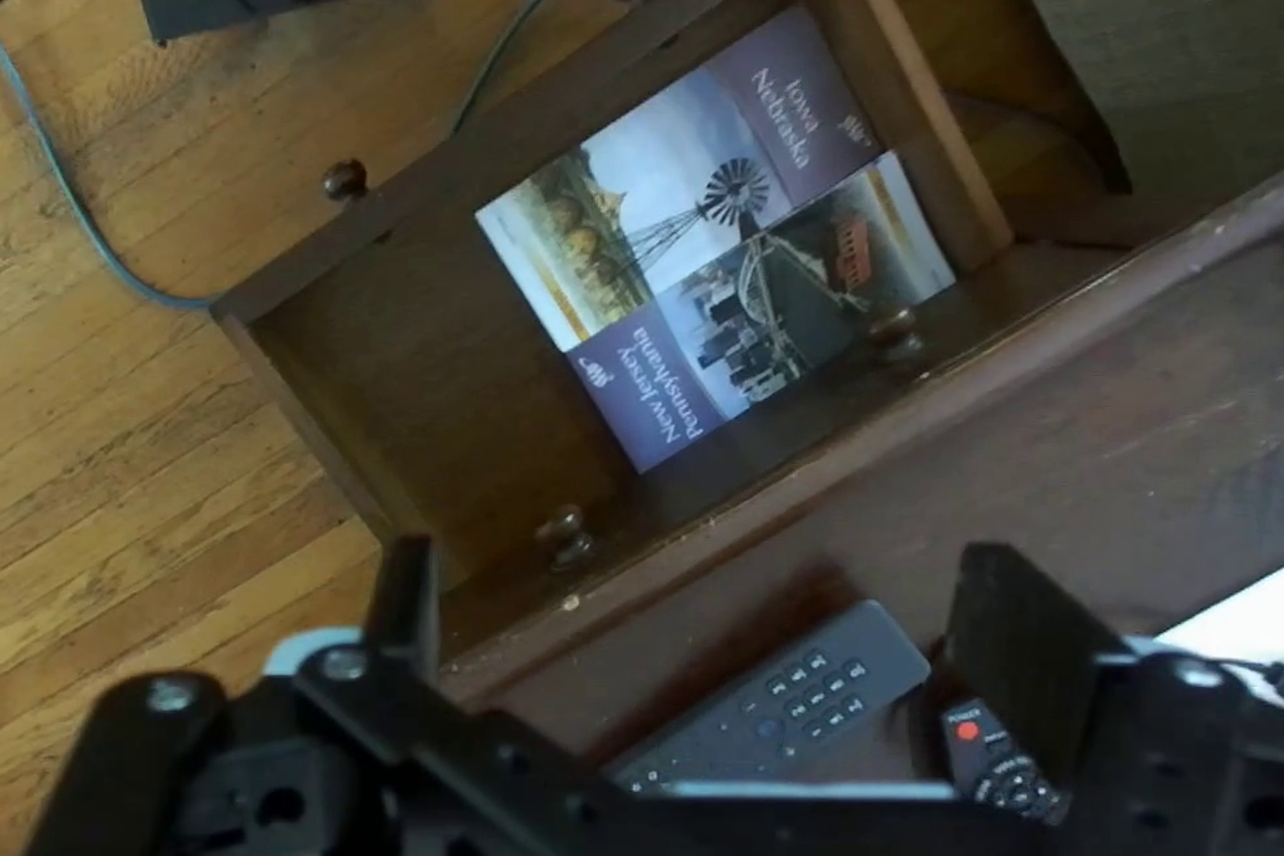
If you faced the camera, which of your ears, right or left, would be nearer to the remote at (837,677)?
Left.
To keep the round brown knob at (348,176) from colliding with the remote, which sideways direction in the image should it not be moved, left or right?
Right.
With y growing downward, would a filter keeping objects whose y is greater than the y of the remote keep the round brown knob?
No.
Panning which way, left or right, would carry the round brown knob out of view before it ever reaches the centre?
Right.
